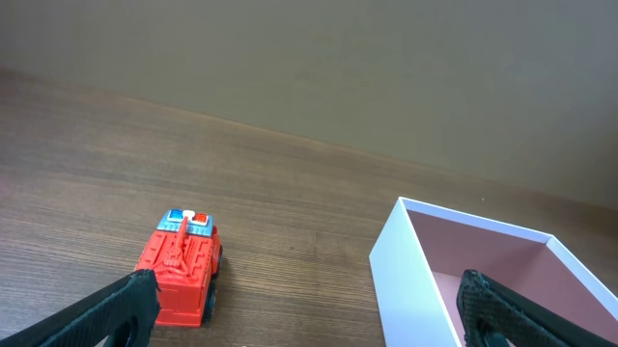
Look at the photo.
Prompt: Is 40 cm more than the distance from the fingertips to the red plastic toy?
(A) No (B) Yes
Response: B

